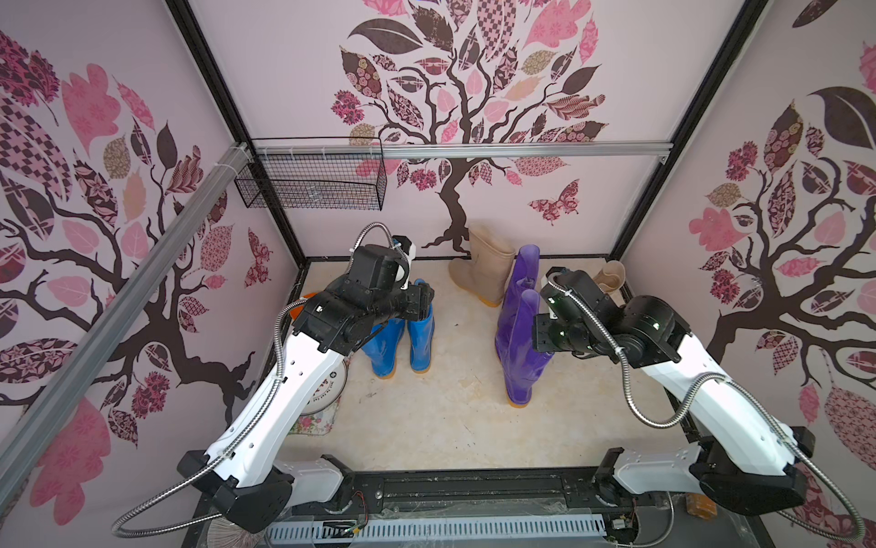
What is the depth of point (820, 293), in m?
0.597
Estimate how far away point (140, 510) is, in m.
0.343
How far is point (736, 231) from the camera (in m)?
0.765
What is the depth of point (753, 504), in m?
0.414
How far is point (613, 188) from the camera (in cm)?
109.0
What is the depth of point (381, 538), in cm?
70.3
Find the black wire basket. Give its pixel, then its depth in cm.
(308, 183), 123.6 cm
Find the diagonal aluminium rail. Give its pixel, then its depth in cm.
(203, 203), 72.5 cm
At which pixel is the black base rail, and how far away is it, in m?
(542, 490), 0.768 m
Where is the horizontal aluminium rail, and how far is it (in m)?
(293, 151), 0.919 m
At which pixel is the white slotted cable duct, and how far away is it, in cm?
(285, 534), 70.8 cm
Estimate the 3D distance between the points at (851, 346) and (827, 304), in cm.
7.5
